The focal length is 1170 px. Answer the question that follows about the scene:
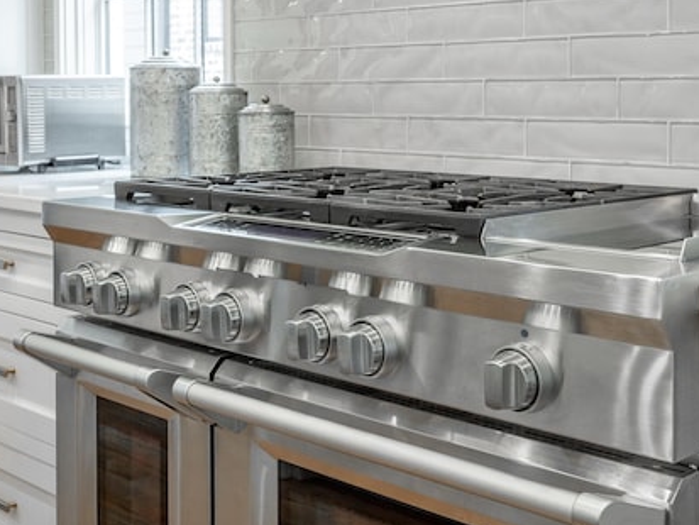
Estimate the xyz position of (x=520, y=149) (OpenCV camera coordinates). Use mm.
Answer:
(318, -209, 2172)

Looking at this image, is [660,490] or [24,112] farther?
[24,112]

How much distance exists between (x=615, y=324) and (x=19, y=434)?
1650 millimetres

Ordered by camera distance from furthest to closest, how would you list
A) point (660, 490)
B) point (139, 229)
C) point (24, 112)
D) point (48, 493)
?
1. point (24, 112)
2. point (48, 493)
3. point (139, 229)
4. point (660, 490)

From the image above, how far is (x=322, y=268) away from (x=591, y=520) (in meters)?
0.52

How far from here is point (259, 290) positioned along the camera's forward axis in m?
1.62

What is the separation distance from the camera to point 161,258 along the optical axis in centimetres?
181

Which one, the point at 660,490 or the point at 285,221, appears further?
the point at 285,221

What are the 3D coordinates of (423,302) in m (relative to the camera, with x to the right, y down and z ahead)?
(0.09, 0.05, 1.37)

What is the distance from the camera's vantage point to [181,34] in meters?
3.29

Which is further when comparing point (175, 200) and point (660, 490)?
point (175, 200)

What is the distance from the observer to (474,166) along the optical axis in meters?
2.26

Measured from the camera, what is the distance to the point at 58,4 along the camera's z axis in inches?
142

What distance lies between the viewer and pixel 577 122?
207 cm

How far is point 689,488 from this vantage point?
3.85 ft

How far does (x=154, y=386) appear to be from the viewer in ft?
5.66

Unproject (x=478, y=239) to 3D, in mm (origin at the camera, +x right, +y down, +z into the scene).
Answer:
(155, -27, 1405)

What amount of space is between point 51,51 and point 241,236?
227 centimetres

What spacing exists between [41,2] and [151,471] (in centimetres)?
225

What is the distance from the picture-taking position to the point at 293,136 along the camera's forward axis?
2542mm

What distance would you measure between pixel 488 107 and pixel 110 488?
38.7 inches

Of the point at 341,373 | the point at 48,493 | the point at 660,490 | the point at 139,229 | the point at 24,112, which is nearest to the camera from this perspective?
the point at 660,490

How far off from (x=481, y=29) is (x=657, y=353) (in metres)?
1.20
